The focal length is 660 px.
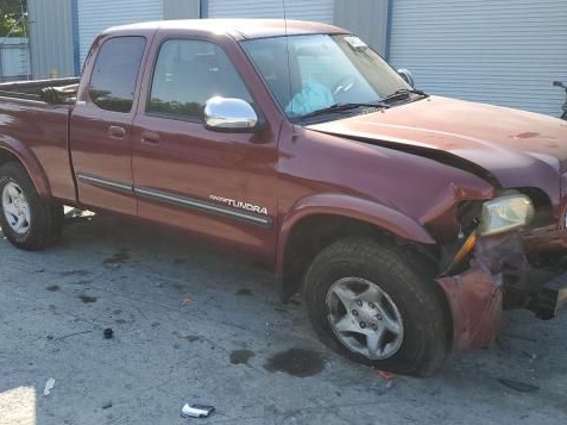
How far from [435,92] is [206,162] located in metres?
9.94

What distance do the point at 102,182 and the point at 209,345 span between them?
5.32 ft

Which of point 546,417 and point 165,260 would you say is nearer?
point 546,417

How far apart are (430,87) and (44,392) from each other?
1098 centimetres

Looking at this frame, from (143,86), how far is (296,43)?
1112mm

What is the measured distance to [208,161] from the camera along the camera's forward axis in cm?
419

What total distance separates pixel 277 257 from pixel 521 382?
1.51 metres

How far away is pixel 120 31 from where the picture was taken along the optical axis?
16.2ft

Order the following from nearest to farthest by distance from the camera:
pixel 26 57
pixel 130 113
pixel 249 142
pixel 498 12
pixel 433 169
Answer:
pixel 433 169 → pixel 249 142 → pixel 130 113 → pixel 498 12 → pixel 26 57

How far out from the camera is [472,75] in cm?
1250

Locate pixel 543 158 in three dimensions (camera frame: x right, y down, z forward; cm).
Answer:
(136, -28, 348)

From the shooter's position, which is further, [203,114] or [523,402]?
[203,114]

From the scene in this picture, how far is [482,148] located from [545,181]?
1.15 ft

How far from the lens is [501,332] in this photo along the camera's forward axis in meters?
4.22

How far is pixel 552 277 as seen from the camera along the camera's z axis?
3455mm

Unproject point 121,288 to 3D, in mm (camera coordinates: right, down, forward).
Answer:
(-1221, 574, 5013)

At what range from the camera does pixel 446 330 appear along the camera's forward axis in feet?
11.2

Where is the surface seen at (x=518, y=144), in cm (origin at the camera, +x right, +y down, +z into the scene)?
(127, -37, 361)

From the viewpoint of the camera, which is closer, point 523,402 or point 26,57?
point 523,402

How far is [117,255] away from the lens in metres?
5.77

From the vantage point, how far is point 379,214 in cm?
339

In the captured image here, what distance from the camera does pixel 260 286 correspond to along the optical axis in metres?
5.04

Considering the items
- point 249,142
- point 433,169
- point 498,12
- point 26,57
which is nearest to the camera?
point 433,169
